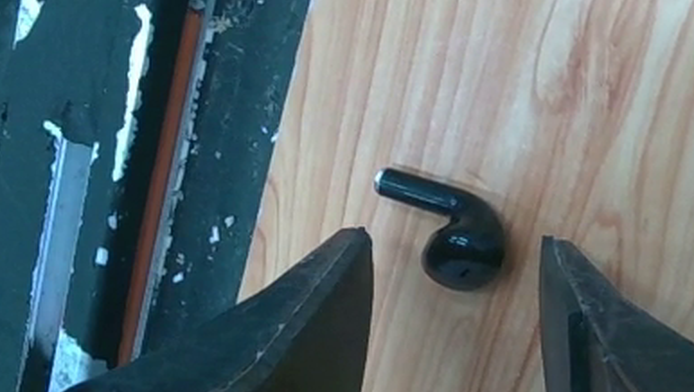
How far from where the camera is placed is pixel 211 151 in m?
0.21

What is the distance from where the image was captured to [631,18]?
13.4 cm

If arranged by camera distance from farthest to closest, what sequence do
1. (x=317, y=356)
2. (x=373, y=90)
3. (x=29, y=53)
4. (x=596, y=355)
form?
(x=29, y=53) > (x=373, y=90) > (x=317, y=356) > (x=596, y=355)

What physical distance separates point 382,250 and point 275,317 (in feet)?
0.22

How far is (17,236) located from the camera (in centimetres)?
21.6

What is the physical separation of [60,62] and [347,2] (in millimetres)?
80

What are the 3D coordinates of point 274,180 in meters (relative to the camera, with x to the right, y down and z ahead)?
(-0.015, -0.004, 0.176)

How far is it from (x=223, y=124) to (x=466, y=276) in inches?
3.31

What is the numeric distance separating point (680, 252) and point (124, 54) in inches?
5.24

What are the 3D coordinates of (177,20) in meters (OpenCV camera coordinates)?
(-0.039, -0.042, 0.192)

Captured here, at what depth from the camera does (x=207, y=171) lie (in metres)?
0.21

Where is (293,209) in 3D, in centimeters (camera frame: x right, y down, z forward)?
(-1.1, 0.3, 17.5)

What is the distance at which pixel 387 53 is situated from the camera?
15.9 centimetres

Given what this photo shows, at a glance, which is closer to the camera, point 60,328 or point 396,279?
point 396,279

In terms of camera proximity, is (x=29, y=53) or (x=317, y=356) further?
(x=29, y=53)

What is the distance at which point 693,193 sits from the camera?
0.439 ft

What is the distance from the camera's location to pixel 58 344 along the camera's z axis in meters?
0.22

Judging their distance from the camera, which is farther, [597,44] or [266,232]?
[266,232]

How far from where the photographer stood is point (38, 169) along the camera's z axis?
209mm

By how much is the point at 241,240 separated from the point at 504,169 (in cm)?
8.3

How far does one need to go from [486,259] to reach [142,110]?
94 millimetres

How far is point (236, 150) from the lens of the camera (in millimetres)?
205

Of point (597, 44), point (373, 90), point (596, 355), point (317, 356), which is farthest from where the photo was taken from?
point (373, 90)
